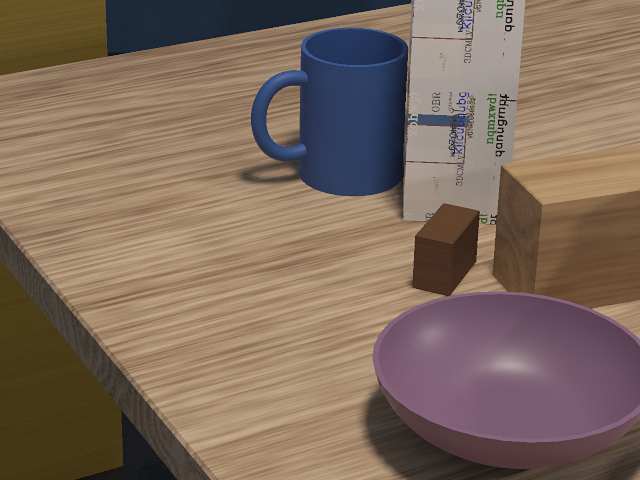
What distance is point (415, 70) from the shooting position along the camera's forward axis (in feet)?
3.439

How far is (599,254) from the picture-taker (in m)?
0.986

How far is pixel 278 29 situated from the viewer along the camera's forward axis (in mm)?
1393

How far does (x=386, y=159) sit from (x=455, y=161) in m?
0.064

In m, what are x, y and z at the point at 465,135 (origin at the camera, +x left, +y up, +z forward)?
(-0.090, 0.065, 1.066)

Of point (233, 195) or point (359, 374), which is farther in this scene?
point (233, 195)

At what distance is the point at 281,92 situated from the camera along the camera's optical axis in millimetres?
1278

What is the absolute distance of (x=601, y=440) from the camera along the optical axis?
32.44 inches

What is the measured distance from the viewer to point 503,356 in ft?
3.056

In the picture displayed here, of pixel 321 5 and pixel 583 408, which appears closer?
pixel 583 408

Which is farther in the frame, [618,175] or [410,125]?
[410,125]

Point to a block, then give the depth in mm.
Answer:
(445, 249), 998 mm

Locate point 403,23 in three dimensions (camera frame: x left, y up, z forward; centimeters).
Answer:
(-6.8, 17.7, 141.1)

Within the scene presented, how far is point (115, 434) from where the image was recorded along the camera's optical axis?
2202 mm

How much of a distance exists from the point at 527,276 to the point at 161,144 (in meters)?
0.319

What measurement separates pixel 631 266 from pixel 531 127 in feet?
0.831

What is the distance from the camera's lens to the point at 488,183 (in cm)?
108.1

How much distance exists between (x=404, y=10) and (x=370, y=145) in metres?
0.354
